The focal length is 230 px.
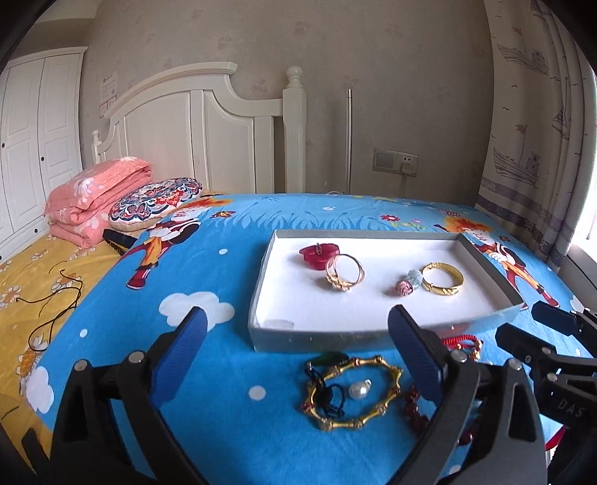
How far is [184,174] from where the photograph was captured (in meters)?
0.99

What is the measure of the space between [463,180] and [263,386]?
38.66 inches

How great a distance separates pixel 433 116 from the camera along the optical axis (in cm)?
66.0

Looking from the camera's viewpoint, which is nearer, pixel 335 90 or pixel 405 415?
pixel 405 415

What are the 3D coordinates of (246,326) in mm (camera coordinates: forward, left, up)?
(205, 49, -76)

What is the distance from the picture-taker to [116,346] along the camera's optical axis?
161mm

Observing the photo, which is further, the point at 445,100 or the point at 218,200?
the point at 445,100

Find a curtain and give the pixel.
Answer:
(537, 149)

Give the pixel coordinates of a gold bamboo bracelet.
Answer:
[388,396]

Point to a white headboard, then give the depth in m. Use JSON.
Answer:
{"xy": [194, 149], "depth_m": 0.919}

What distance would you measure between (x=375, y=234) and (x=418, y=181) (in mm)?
652

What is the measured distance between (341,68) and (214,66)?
1.690ft

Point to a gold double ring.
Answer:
(344,275)

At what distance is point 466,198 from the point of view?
75.7 cm

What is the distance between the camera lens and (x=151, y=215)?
0.60 metres

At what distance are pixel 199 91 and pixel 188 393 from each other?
1.08 metres

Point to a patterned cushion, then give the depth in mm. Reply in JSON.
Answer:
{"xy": [157, 200], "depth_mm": 620}

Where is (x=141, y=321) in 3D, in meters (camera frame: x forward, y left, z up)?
(0.196, 0.167, -0.081)

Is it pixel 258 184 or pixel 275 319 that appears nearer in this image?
pixel 275 319

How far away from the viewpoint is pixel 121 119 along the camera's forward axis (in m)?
0.93

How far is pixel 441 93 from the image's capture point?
1.978 feet

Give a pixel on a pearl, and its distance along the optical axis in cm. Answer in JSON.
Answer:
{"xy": [359, 388], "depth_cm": 13.7}

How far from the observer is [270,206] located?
1.549 ft
